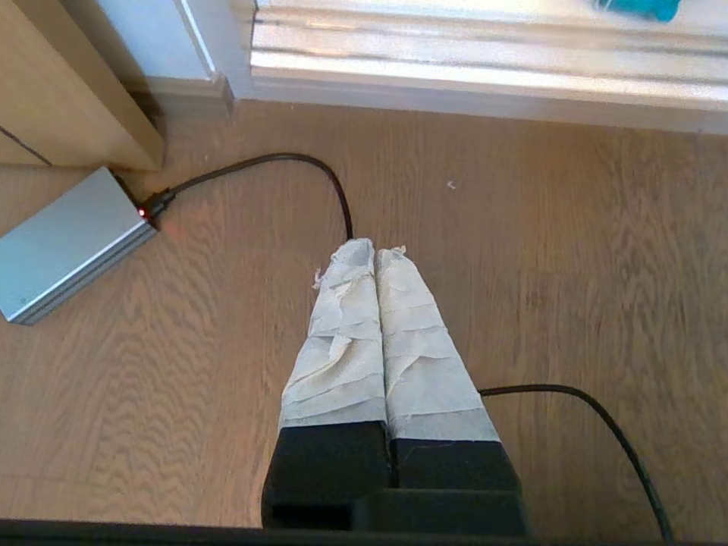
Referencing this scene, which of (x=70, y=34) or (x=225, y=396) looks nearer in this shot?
(x=70, y=34)

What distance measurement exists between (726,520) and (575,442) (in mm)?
204

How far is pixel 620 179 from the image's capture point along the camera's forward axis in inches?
29.55

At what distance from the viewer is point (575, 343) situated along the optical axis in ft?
2.29

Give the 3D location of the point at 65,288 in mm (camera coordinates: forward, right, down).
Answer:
(627, -399, 21)

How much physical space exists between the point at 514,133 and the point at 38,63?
0.61 metres

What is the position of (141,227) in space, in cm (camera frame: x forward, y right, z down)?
(63.1, -29.5, -6.0)

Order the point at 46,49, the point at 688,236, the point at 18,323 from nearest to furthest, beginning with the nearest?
the point at 46,49 < the point at 18,323 < the point at 688,236

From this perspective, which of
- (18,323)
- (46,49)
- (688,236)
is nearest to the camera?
(46,49)

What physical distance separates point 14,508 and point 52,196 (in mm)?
428

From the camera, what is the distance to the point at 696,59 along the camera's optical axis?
70.9 cm

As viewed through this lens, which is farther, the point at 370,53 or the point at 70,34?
the point at 370,53

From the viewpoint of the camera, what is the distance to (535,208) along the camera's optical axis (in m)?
0.73

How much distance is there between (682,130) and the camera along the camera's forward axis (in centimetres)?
76.7

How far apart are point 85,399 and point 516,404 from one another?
0.58 meters

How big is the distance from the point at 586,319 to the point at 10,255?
77.8 centimetres

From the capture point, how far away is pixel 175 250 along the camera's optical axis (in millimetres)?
684

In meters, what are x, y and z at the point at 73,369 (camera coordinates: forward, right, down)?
(0.641, -0.398, 0.132)

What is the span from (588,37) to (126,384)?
78.9 centimetres

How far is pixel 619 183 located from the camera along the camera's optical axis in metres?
0.75

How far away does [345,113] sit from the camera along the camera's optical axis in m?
0.74

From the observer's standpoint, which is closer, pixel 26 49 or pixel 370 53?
pixel 26 49

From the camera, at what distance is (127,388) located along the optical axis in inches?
25.24
